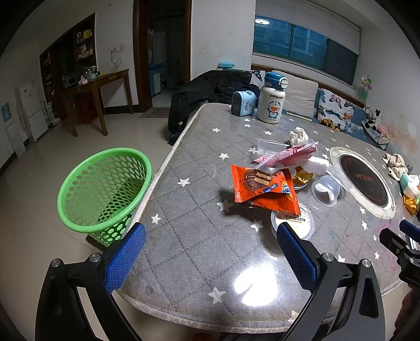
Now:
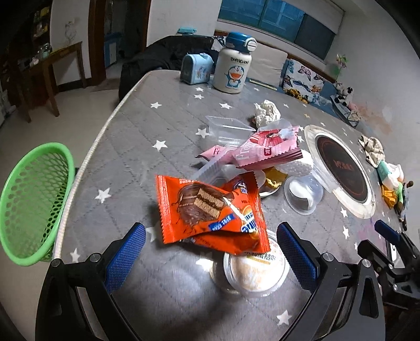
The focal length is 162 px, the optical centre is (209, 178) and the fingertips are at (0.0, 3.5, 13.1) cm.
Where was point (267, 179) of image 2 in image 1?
[298, 176]
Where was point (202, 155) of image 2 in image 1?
[255, 161]
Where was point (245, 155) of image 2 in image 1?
[282, 155]
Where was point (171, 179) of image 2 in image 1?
[239, 167]
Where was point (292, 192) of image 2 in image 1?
[317, 189]
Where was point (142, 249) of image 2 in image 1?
[213, 215]
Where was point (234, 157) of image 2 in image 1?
[276, 159]
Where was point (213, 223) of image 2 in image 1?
[265, 188]
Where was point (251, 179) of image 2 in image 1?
[287, 172]
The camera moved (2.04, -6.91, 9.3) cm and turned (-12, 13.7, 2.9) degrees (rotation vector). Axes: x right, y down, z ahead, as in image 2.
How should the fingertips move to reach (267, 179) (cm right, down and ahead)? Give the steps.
Same point in image 1: (298, 176)
Lens distortion: large, but it mostly cancels out here
Without the rotation = (298, 176) rotated by (12, -13.7, -2.9) degrees = (253, 140)
Shift in y = 140 - 179 = -39 px
Pixels from centre = 140 - 178 = -38 px
Depth = (focal length * move down - pixels from centre * move ahead) / shift = (162 * (-6.91) - (-38) * 9.3) / (-39) = (-1119.42 - (-353.4)) / (-39) = -766.02 / (-39) = 19.6 cm
Right of the camera ~ 7.4 cm
Down from the camera ~ 0.1 cm
From the fingertips = (right, down, depth) - fingertips = (7.4, 0.1, 19.6) - (0.0, 3.5, 13.1) = (7.4, -3.4, 6.5) cm
Would the fingertips close on that exact spot? no
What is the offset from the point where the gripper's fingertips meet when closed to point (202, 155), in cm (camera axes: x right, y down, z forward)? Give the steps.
Same point in image 1: (255, 161)
Lens distortion: small
Without the rotation = (255, 161) rotated by (12, -13.7, -2.9) degrees = (214, 125)
Shift in y = 125 - 155 = -30 px
Pixels from centre = 125 - 178 = -53 px
Depth = (focal length * move down - pixels from centre * move ahead) / shift = (162 * (-6.91) - (-53) * 9.3) / (-30) = (-1119.42 - (-492.9)) / (-30) = -626.52 / (-30) = 20.9 cm
Right of the camera = (x - centre x) * depth / focal length = (202 - 209) * 20.9 / 162 = -0.9 cm
Down from the camera = (y - centre y) * depth / focal length = (155 - 178) * 20.9 / 162 = -3.0 cm
From the fingertips = (right, down, depth) - fingertips = (-0.9, -3.0, 20.9) - (0.0, 3.5, 13.1) = (-0.9, -6.5, 7.8) cm
Would the fingertips close on that exact spot? no
